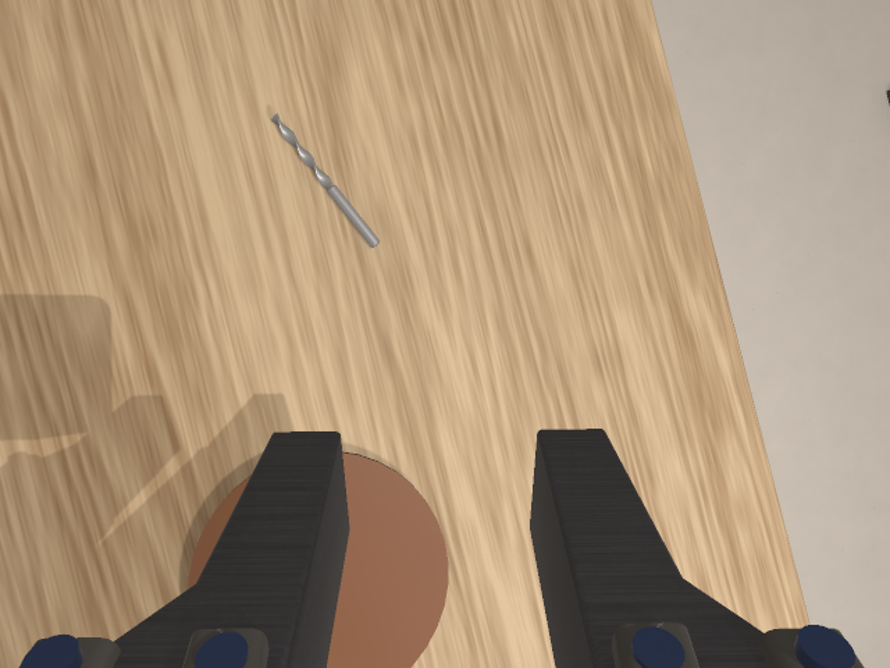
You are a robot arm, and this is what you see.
The left/right displacement of the drill bit relative to the tool tip is 44 mm to the left.
The drill bit is at a depth of 252 mm.
In the tool frame, point [73, 134] is offset from the fingertips by 140 mm to the left, 23 mm up and 175 mm forward.
